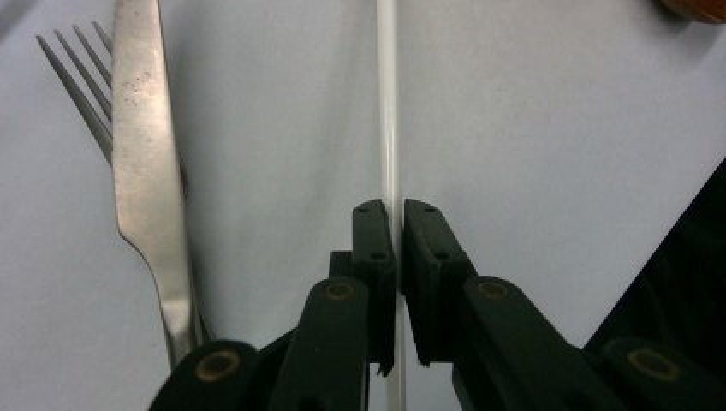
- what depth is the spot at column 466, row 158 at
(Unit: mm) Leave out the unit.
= 145
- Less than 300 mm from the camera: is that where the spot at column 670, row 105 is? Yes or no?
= Yes.
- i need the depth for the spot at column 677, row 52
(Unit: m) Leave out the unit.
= 0.15
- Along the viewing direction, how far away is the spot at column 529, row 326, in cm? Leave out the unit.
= 6
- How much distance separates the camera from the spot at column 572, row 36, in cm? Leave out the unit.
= 15
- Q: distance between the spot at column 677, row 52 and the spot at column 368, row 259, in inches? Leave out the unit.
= 7
